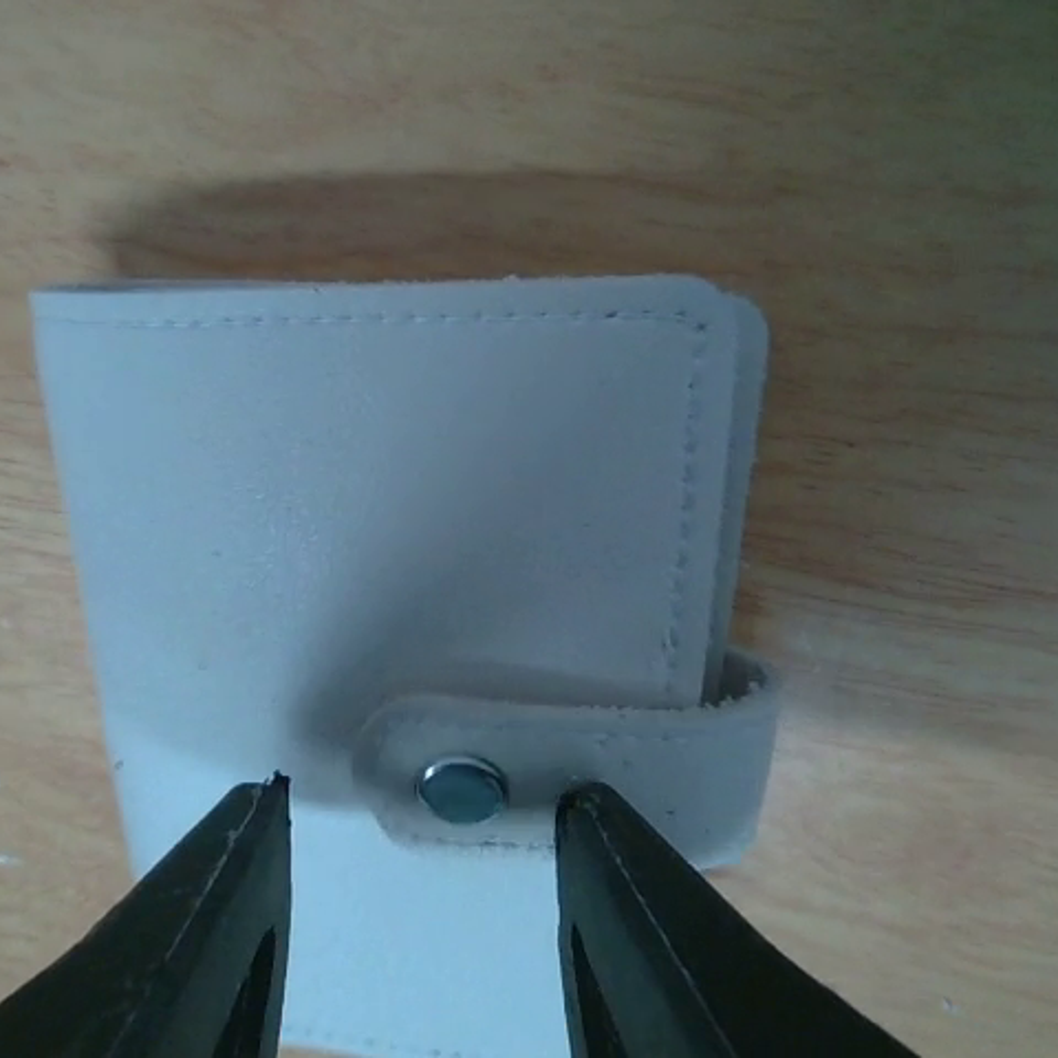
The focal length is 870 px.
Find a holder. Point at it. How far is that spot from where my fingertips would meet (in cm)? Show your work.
Where the fingertips would meet: at (422, 829), depth ~ 9.5 cm
Holder: at (380, 508), depth ~ 8.7 cm
Forward = object depth - fingertip depth = 8.7 - 9.5 = -0.8 cm
Right of the fingertips ~ -0.4 cm
Down from the fingertips ~ -3.5 cm
Distance = sqrt(forward**2 + right**2 + down**2) = sqrt((-0.8)**2 + (-0.4)**2 + (-3.5)**2) = 3.6 cm
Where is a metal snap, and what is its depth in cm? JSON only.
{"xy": [461, 790], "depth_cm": 9.1}
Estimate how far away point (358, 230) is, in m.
0.096
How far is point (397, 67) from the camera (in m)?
0.089
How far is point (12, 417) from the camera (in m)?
0.114
